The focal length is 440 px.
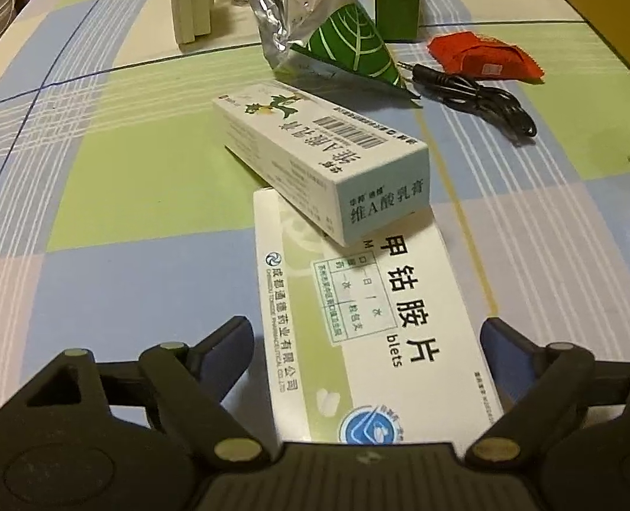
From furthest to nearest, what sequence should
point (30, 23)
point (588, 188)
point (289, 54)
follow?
point (30, 23), point (289, 54), point (588, 188)

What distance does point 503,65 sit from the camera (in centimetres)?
24.5

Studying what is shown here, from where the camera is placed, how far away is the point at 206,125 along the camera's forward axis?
25.2cm

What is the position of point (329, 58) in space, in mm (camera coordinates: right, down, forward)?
(6, -108, 225)

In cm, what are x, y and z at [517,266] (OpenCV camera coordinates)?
(8.9, 0.6, 18.1)

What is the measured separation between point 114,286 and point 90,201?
0.209ft

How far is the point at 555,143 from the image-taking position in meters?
0.22

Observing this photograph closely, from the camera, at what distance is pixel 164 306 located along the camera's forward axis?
18.9cm

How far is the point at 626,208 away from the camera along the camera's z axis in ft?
0.62

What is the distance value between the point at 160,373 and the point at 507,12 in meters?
0.36

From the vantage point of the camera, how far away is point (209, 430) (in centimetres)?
7.0

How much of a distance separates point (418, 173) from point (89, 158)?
20.7 cm

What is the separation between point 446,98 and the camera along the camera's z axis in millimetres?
242

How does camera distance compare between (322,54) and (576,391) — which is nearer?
(576,391)

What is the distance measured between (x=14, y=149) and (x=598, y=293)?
14.84 inches

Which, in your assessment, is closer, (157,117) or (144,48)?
(157,117)

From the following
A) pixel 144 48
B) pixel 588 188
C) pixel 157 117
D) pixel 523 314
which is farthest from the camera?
pixel 144 48

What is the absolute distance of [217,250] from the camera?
20.3cm

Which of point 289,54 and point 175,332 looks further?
point 289,54

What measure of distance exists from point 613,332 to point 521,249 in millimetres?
58

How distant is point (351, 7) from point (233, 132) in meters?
0.11

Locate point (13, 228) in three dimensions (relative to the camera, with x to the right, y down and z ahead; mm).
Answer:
(-186, -12, 224)

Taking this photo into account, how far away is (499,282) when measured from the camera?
0.585 ft
